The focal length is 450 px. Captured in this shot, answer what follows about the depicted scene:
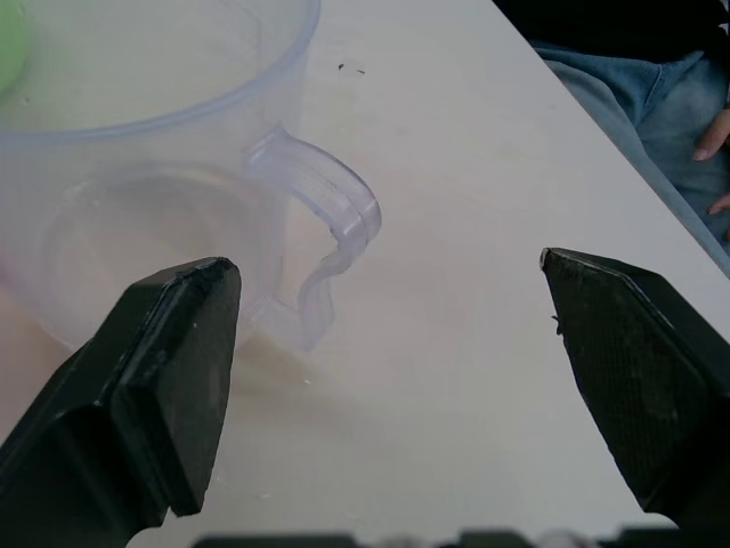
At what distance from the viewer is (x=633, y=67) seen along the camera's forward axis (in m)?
0.776

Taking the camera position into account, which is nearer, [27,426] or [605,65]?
[27,426]

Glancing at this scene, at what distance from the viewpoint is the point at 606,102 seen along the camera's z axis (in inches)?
28.00

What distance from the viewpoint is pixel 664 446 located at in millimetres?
63

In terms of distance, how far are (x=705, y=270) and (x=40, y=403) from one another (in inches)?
11.43

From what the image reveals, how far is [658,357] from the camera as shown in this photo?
6.4cm

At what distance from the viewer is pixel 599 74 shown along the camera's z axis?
2.542 feet

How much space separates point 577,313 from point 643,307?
0.062ft

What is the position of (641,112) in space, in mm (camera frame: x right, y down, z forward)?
(514, -294, 819)

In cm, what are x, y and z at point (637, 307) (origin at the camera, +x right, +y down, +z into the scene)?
(4.2, 0.6, 6.9)

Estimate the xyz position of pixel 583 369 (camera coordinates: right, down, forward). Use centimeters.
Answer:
(4.1, 1.9, 8.4)

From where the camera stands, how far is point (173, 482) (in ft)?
0.212

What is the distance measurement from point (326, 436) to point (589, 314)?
0.328ft

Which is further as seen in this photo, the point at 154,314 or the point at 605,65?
the point at 605,65

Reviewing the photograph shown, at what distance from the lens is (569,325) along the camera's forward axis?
9.0cm

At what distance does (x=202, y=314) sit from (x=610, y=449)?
0.073 m

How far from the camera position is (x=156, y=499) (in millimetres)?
63

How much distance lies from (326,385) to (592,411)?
3.80 inches

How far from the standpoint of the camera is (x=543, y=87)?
32.1 cm
